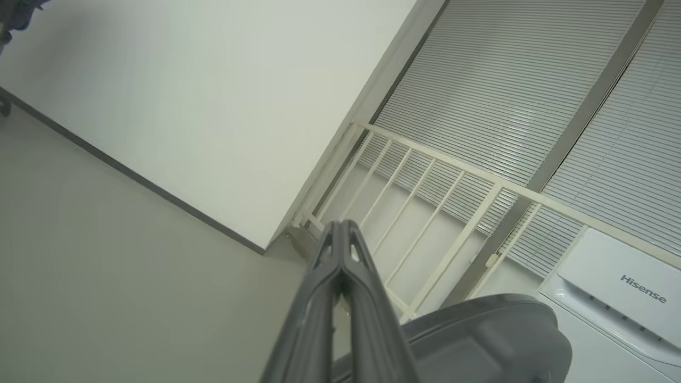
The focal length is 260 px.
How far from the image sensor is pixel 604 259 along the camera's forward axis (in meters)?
0.39

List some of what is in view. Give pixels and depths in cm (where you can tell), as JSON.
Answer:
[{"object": "cream railing", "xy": [438, 210]}, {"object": "white Hisense appliance", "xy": [622, 287], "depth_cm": 36.3}]

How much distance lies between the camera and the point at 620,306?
1.173ft

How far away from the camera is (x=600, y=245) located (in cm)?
39.6

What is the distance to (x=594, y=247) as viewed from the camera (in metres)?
0.40

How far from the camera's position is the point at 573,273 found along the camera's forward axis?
0.40 m

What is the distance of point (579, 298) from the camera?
0.39 m

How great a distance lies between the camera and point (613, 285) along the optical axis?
0.37m

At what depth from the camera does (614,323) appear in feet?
1.18

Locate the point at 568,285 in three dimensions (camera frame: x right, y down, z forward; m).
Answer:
(0.361, 0.127, 0.402)
